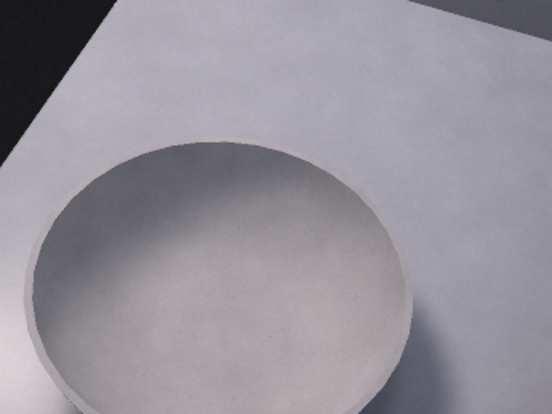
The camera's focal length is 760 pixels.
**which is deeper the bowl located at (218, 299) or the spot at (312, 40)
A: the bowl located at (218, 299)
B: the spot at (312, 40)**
B: the spot at (312, 40)

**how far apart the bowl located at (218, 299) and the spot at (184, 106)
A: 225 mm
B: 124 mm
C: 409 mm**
B: 124 mm

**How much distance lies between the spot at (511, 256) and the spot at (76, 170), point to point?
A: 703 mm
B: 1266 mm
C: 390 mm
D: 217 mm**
D: 217 mm

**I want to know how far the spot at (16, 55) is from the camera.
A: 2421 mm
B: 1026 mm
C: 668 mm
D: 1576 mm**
D: 1576 mm

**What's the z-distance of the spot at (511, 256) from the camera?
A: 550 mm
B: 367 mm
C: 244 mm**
B: 367 mm

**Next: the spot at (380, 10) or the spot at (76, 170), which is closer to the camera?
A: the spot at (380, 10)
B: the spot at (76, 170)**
B: the spot at (76, 170)

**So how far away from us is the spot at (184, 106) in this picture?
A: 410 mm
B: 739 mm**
A: 410 mm

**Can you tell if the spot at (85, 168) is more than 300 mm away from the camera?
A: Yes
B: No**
A: Yes

